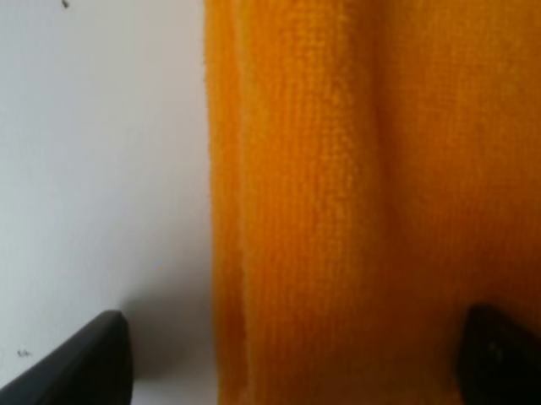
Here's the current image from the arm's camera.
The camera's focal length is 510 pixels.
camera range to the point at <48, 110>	11.6 centimeters
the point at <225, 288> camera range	12.5 centimeters
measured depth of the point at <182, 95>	12.0 centimeters
